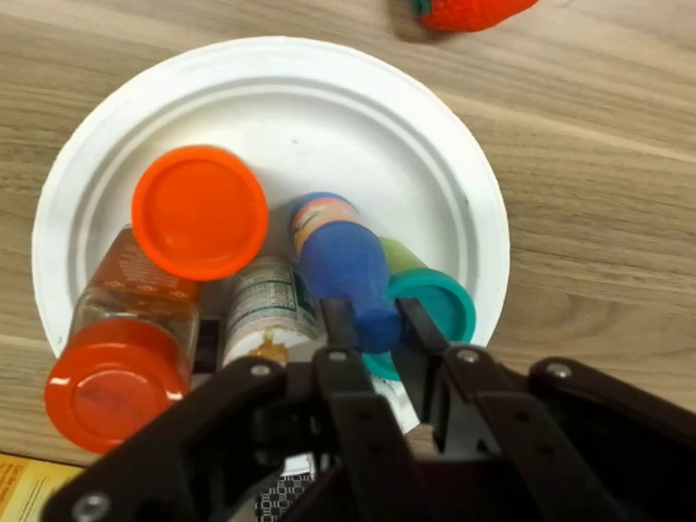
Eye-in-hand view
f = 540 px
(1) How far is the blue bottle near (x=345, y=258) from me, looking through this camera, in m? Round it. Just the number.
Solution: 0.18
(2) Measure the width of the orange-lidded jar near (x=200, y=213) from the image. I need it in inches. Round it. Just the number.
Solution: 2
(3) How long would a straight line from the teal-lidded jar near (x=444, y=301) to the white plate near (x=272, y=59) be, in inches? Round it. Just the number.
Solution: 5
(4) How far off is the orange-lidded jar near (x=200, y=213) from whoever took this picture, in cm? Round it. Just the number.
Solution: 20
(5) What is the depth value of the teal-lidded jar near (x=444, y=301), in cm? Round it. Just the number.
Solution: 20
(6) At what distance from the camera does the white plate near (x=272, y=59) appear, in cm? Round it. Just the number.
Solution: 22
